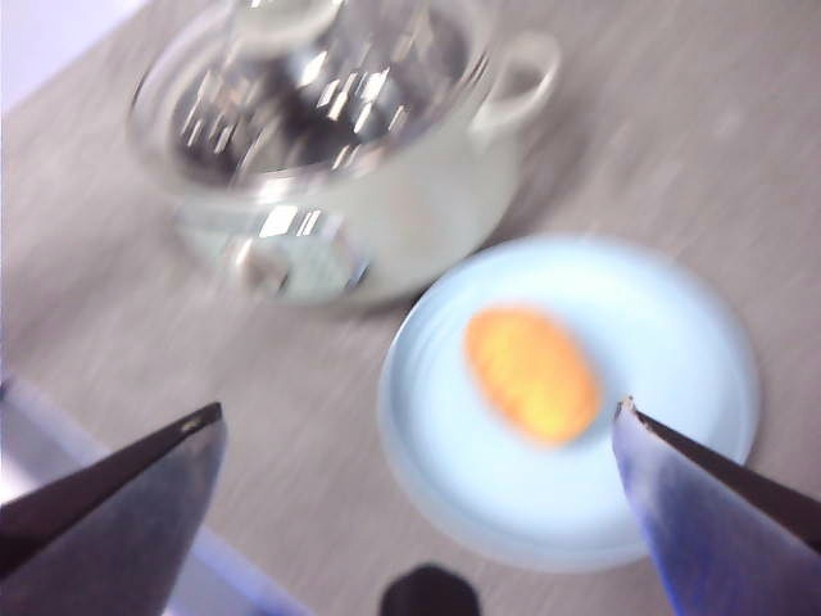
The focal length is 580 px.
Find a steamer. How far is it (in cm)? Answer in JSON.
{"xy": [411, 218], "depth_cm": 33.8}
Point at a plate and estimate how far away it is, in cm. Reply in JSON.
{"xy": [667, 321], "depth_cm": 35.0}
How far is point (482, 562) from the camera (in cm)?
30.6
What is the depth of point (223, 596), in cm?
33.0
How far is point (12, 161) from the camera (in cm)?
64.4
